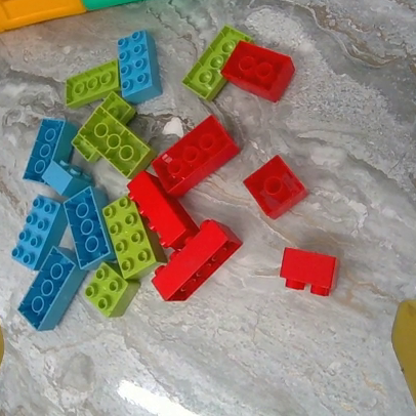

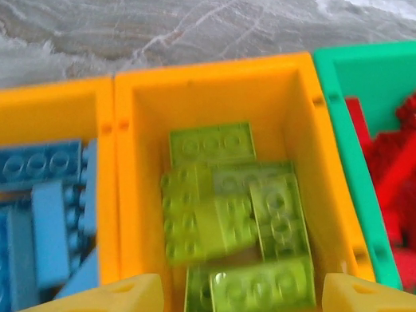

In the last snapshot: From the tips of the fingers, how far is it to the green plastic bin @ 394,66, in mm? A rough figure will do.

My estimate: 181 mm.

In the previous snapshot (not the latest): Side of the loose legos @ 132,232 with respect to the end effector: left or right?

Left!

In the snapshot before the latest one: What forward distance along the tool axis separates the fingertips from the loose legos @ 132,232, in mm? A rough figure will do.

Around 195 mm forward.

